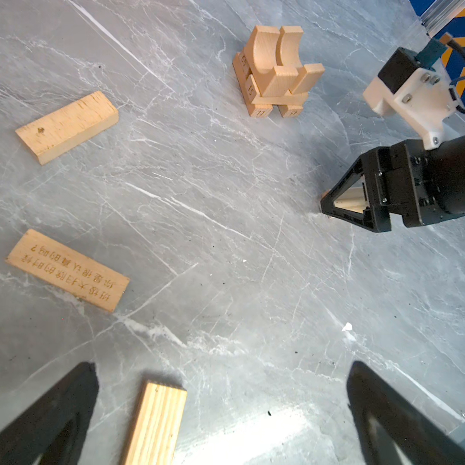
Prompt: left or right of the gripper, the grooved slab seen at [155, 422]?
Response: Left.

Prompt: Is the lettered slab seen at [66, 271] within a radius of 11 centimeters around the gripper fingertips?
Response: No.

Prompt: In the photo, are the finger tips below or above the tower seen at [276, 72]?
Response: Below.

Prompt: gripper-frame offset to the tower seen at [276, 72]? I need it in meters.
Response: Right: 0.056 meters, then up: 0.100 meters, then forward: 0.229 meters.

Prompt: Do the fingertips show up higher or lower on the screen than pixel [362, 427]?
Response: Higher.

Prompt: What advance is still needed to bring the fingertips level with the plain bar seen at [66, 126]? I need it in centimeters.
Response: Roughly 16.3 centimeters.

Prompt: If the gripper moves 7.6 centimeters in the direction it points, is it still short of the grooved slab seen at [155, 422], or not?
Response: No.

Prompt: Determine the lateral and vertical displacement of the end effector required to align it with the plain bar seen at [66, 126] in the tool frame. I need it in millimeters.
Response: Left: 123 millimeters, then up: 61 millimeters.

